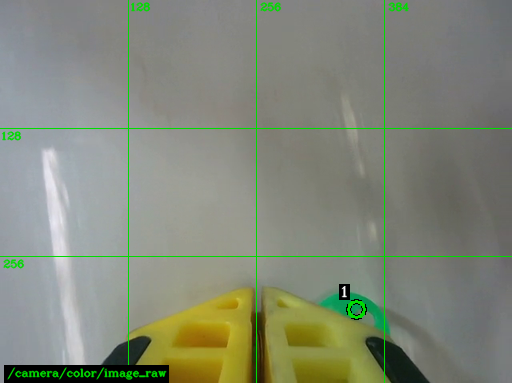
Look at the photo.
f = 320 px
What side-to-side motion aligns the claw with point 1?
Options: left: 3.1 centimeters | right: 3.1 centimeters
right: 3.1 centimeters
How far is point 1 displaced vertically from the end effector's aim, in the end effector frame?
Down: 0.6 centimeters.
